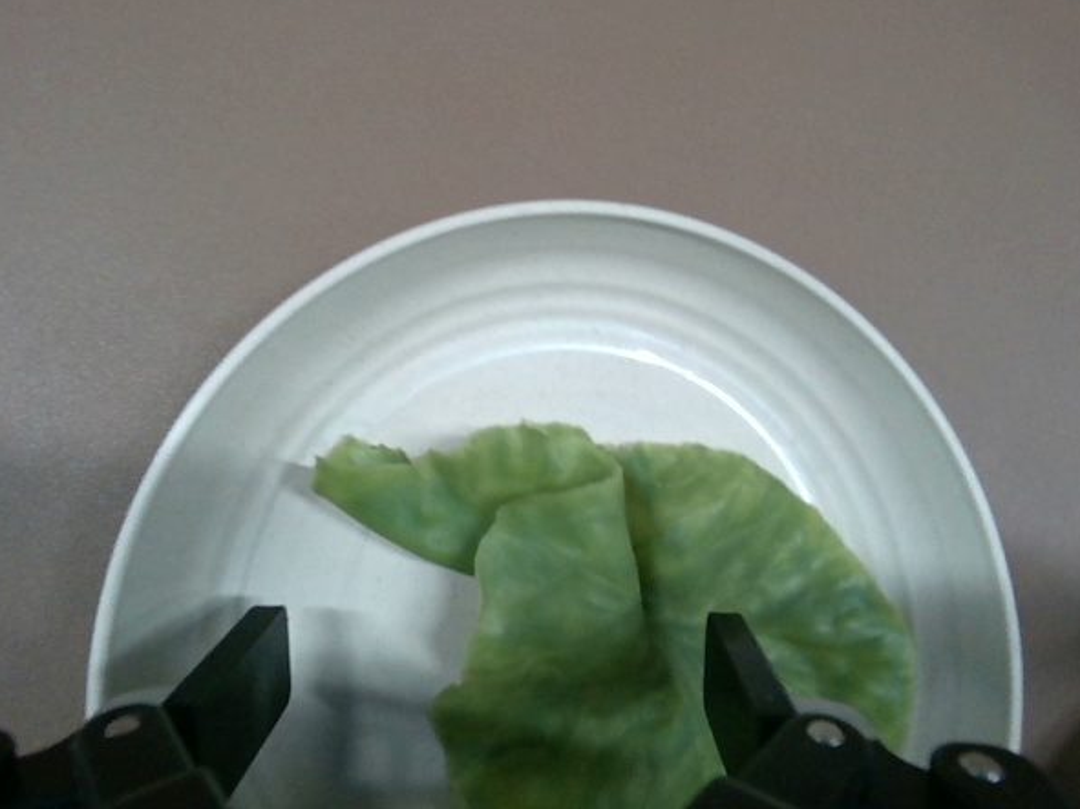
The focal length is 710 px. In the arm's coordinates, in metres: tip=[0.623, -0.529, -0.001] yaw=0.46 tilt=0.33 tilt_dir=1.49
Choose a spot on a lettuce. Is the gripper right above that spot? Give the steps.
Lettuce: at (603, 552)
Spot straight below the gripper: (498, 646)
Gap right in the picture: about 0.021 m
Gap up in the picture: about 0.022 m
Picture right, in the arm's axes = (cos(yaw), sin(yaw)) = (cos(0.46), sin(0.46)) = (0.896, 0.444)
Picture up, in the arm's axes = (-sin(yaw), cos(yaw)) = (-0.444, 0.896)
Move = gap right * picture right + gap up * picture up = 0.021 * (0.896, 0.444) + 0.022 * (-0.444, 0.896) = (0.009, 0.029) m
Target = tip + move = (0.623, -0.529) + (0.009, 0.029) = (0.632, -0.500) m
Length of the move = sqrt(0.009^2 + 0.029^2) = 0.030 m
Lined up (within 0.02 m)? 0.030 >= 0.02, so no
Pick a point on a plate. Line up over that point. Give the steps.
Plate: at (633, 324)
Spot straight below the gripper: (498, 646)
Gap right in the picture: about 0.034 m
Gap up in the picture: about 0.077 m
Picture right, in the arm's axes = (cos(yaw), sin(yaw)) = (cos(0.46), sin(0.46)) = (0.896, 0.444)
Picture up, in the arm's axes = (-sin(yaw), cos(yaw)) = (-0.444, 0.896)
Move = gap right * picture right + gap up * picture up = 0.034 * (0.896, 0.444) + 0.077 * (-0.444, 0.896) = (-0.004, 0.084) m
Target = tip + move = (0.623, -0.529) + (-0.004, 0.084) = (0.619, -0.445) m
Length of the move = sqrt((-0.004)^2 + 0.084^2) = 0.084 m
Lined up already (within 0.02 m)? 0.084 >= 0.02, so no
